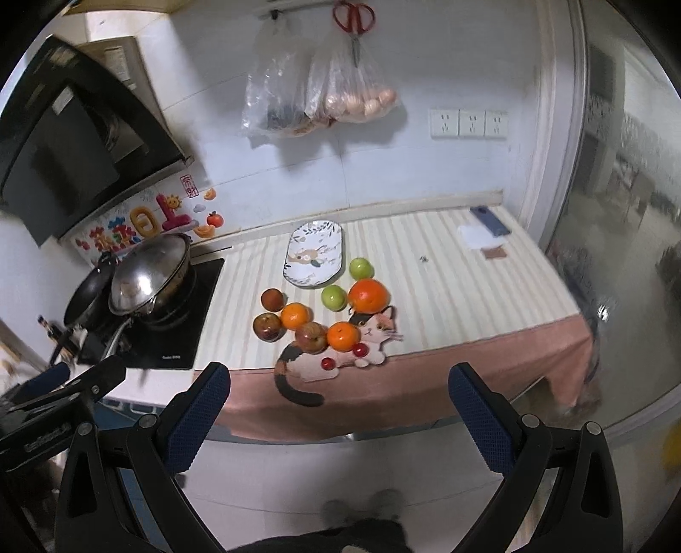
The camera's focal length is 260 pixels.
**What does the largest at 369,295 measure across?**
9.4 centimeters

**Compare the phone at 489,220 with the lidded wok at 149,276: which one is closer to the camera?**
the lidded wok

**whats closer to the camera the cat-shaped mat at 336,361 or the empty oval patterned plate at 313,253**
the cat-shaped mat

